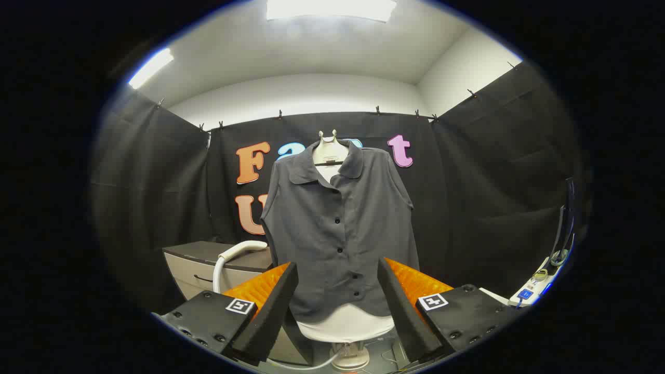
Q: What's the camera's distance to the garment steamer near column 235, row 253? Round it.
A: 52 cm
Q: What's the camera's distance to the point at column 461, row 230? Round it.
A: 93 cm
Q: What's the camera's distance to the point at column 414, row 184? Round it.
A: 113 cm
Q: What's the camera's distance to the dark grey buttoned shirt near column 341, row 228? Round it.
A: 47 cm
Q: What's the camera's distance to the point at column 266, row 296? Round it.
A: 8 cm
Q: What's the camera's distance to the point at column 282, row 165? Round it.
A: 54 cm
